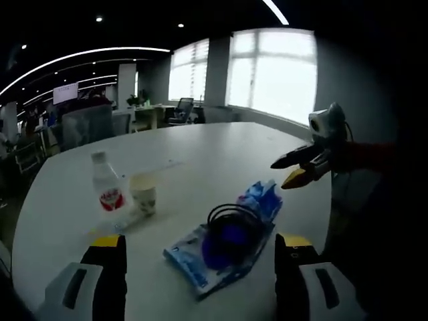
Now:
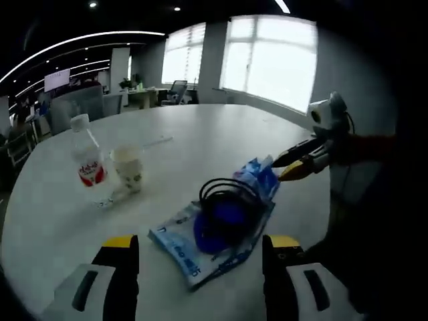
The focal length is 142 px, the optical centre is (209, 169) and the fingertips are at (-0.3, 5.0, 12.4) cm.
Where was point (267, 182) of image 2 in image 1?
[269, 205]
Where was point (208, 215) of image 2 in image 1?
[216, 235]
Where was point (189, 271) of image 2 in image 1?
[198, 283]
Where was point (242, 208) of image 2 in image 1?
[245, 229]
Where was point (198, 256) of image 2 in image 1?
[205, 271]
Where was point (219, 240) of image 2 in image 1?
[223, 257]
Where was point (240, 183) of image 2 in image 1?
[243, 207]
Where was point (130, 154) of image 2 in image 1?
[146, 182]
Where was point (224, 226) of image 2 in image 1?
[229, 245]
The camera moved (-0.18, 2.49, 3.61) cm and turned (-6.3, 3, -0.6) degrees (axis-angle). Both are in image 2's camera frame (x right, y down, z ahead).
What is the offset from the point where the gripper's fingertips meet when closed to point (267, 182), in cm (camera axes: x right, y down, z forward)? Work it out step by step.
Match in image 1: (269, 205)
Lens distortion: small
With the camera's turn undone = (269, 205) rotated by (6.3, -3, 0.6) degrees = (259, 189)
Disparity in x = 259 - 267 = -8 px, too small to triangulate
Estimated depth ~ 33.1 cm
Right of the camera ~ 14.6 cm
Down from the camera ~ 3.4 cm
Offset = (right, down, depth) - fingertips = (14.6, 3.4, 33.1) - (-0.3, 5.0, 12.4) = (14.9, -1.6, 20.7) cm
Between the fingers? no
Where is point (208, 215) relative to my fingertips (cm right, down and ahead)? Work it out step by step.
Match in image 1: (216, 235)
Lens distortion: small
With the camera's turn undone = (216, 235) rotated by (6.3, -3, 0.6) degrees = (208, 217)
Disparity in y = 217 - 215 = 2 px, too small to triangulate
Estimated depth ~ 23.7 cm
Right of the camera ~ 0.0 cm
Down from the camera ~ 7.9 cm
Offset = (right, down, depth) - fingertips = (0.0, 7.9, 23.7) - (-0.3, 5.0, 12.4) = (0.3, 2.9, 11.3) cm
Between the fingers? no
